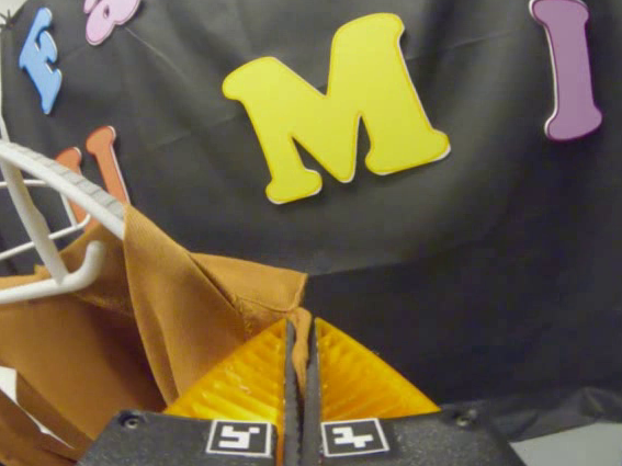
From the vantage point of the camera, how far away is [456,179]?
0.548 m

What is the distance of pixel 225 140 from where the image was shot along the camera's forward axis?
631 mm

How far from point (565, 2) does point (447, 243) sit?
55.5 centimetres

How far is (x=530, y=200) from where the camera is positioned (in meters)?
0.534

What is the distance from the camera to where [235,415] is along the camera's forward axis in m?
0.088

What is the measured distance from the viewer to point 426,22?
0.466 m

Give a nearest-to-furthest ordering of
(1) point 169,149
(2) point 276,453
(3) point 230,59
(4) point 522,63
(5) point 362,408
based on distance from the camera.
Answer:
(2) point 276,453 < (5) point 362,408 < (4) point 522,63 < (3) point 230,59 < (1) point 169,149

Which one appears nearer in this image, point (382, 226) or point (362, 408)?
point (362, 408)

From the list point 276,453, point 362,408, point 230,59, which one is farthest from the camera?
point 230,59

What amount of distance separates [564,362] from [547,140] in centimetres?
62.5

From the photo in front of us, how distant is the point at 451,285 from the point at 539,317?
0.245m

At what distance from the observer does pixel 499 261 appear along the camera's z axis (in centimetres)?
59.1

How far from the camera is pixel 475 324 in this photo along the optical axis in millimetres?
654

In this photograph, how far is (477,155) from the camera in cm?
52.5

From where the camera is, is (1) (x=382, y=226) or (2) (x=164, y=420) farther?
(1) (x=382, y=226)

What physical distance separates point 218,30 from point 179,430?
0.726 m

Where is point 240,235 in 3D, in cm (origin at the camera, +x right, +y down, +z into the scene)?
(-13.7, 0.7, 68.4)

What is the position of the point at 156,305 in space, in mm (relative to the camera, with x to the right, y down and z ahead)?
(-68, 38, 144)

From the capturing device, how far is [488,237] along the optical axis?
0.576m

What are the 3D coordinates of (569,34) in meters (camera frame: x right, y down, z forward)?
(0.457, -0.360, 0.386)

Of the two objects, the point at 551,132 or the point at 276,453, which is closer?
the point at 276,453

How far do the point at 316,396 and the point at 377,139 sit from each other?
1.724ft

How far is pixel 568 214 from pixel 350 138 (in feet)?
1.446
